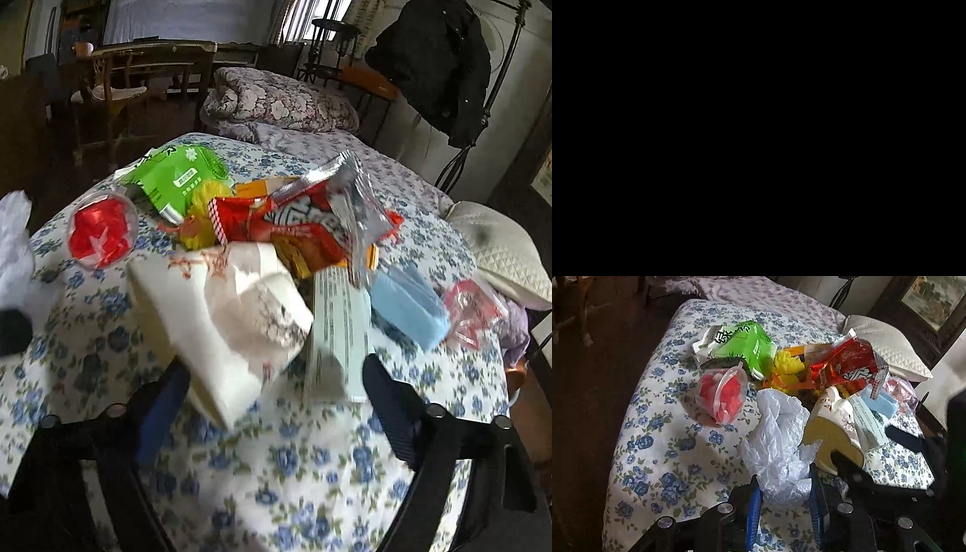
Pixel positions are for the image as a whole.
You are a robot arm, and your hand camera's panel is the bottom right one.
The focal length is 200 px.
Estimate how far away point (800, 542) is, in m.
0.151
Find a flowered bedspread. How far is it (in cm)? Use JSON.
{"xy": [662, 465], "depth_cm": 14.3}
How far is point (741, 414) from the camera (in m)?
0.209
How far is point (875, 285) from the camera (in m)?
1.094
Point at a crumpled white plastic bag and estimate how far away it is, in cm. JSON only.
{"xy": [779, 439], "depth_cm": 11.6}
